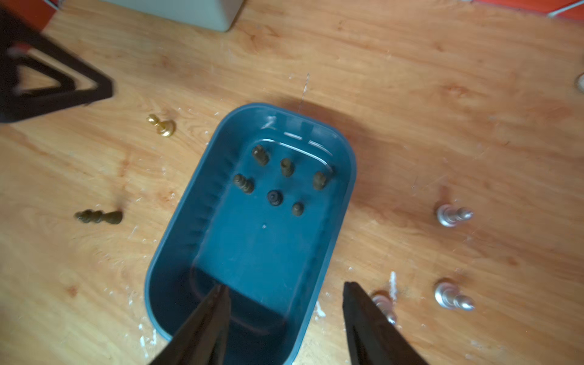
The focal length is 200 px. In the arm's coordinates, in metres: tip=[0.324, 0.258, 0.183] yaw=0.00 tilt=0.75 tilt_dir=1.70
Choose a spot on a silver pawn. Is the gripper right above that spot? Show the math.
Silver pawn: pixel (449, 214)
Spot straight below the gripper: (302, 261)
Gap right in the image ≈ 0.172 m
Gap up in the image ≈ 0.052 m
Image right, in the arm's axes = (cos(yaw), sin(yaw)) = (cos(0.00), sin(0.00)) = (1.000, 0.000)
Image up, in the arm's axes = (-sin(yaw), cos(yaw)) = (0.000, 1.000)
Move = gap right × image right + gap up × image up = 0.172 × (1.000, 0.000) + 0.052 × (0.000, 1.000) = (0.172, 0.052) m
Goal = tip + move = (0.324, 0.258) + (0.172, 0.052) = (0.496, 0.310) m
Length of the move = √(0.172² + 0.052²) = 0.180 m
Lined up (within 0.02 m)? 0.180 ≥ 0.02, so no
